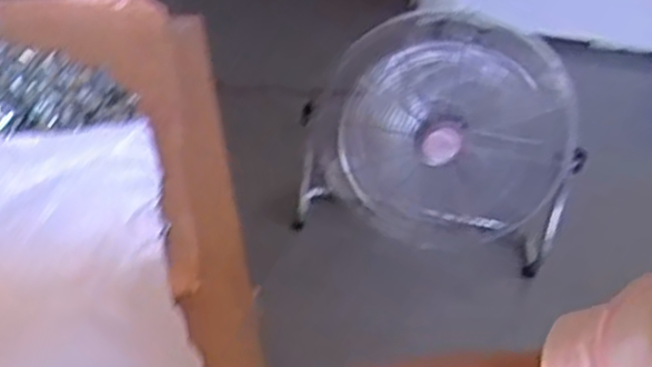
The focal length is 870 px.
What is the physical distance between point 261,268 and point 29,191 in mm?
1333

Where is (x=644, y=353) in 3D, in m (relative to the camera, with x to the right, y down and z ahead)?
(0.102, 0.056, 0.309)

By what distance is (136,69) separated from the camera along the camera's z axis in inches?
36.52

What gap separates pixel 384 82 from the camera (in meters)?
1.72

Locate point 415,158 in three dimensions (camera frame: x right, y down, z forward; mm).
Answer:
(166, -48, 1729)

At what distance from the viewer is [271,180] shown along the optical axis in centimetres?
187.3

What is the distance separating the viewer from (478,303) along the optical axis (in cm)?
194.1

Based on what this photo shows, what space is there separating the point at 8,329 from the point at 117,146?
143 mm

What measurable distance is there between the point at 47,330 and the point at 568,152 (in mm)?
1385

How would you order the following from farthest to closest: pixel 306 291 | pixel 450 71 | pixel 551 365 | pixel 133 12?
pixel 306 291
pixel 450 71
pixel 133 12
pixel 551 365

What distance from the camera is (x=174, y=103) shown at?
86.0 cm

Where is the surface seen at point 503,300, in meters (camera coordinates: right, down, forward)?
(0.366, 0.248, 1.941)

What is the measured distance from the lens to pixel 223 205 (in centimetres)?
72.2

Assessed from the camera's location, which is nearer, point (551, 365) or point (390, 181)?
point (551, 365)

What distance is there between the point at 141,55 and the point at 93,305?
16.92 inches

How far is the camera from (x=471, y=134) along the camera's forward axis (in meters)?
1.76

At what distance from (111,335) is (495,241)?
4.533 feet

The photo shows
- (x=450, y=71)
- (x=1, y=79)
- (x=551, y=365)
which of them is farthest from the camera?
(x=450, y=71)

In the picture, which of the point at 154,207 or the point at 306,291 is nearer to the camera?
the point at 154,207

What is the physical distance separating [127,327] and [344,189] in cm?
139.1

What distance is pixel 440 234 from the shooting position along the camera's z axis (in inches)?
73.69

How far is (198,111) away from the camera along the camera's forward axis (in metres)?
0.84

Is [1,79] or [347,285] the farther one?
[347,285]
